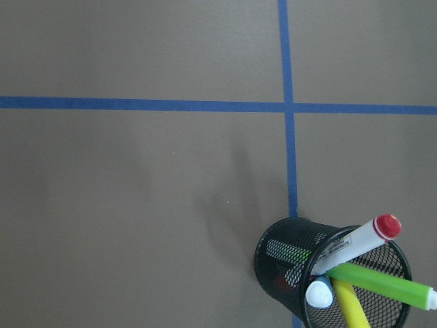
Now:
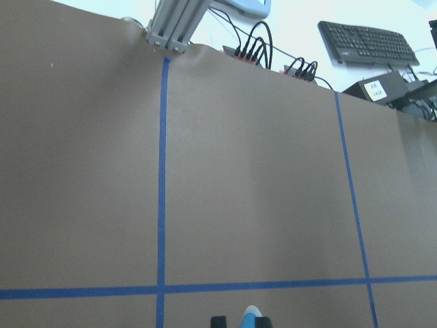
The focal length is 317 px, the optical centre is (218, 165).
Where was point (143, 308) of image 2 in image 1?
[269, 130]
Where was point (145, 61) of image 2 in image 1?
out of view
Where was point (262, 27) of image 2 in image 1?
out of view
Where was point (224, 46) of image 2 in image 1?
out of view
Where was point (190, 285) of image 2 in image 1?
[324, 106]
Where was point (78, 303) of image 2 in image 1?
[193, 120]
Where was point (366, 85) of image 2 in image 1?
out of view
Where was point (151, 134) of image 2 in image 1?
out of view
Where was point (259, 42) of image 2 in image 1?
out of view
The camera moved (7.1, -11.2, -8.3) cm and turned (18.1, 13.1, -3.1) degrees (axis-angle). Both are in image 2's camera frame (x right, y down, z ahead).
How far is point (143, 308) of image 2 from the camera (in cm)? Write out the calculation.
Match in image 1: (269, 130)
Lens distortion: small
With the camera's turn undone = (269, 130) rotated by (-18.1, -13.1, 3.1) degrees = (195, 232)
Disparity in y = 232 - 308 = -76 px
Pixels from centre = 232 - 165 = 67 px
Depth = (focal length * move down - pixels from centre * move ahead) / disparity = (317 * (-11.2) - 67 * (-8.3)) / (-76) = (-3550.4 - (-556.1)) / (-76) = -2994.3 / (-76) = 39.4 cm
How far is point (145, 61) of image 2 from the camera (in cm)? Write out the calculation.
Match in image 1: out of view, so can't triangulate
Estimated depth ~ 51.5 cm
